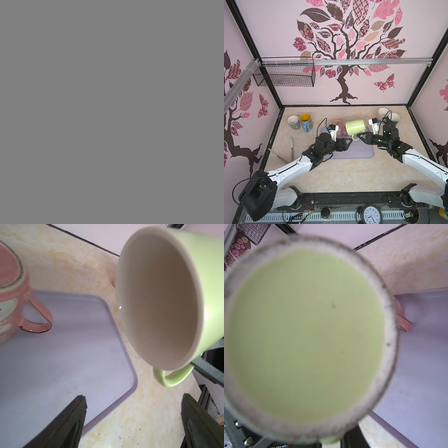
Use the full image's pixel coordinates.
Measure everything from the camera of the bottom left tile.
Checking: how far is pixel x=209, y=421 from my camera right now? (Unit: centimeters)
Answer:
roughly 5.8 cm
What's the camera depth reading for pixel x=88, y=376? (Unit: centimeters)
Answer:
roughly 27.7 cm
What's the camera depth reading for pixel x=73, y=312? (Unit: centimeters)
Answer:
roughly 31.5 cm
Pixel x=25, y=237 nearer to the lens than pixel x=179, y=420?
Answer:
yes
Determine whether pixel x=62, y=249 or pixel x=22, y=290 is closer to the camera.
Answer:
pixel x=22, y=290
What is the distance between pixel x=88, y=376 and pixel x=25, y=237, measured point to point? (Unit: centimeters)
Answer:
roughly 34.2 cm
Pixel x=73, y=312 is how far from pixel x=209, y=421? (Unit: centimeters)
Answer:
roughly 30.7 cm
